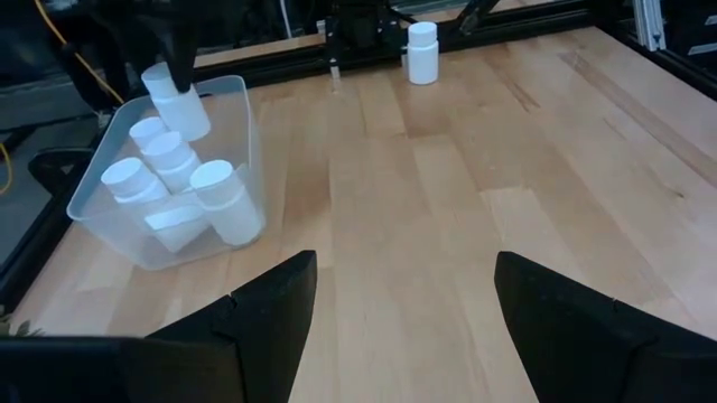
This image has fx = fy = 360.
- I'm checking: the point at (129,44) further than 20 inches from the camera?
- No.
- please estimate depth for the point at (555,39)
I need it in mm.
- The distance from the camera to the point at (555,39) is 532 millimeters.
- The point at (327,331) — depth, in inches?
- The estimated depth of the point at (327,331) from the camera is 10.3 inches.
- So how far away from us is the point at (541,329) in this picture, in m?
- From the viewpoint of this photo, the point at (541,329) is 0.079 meters away.
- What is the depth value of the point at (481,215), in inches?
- The range from the camera to the point at (481,215) is 12.6 inches.
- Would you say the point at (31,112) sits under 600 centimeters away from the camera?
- Yes.
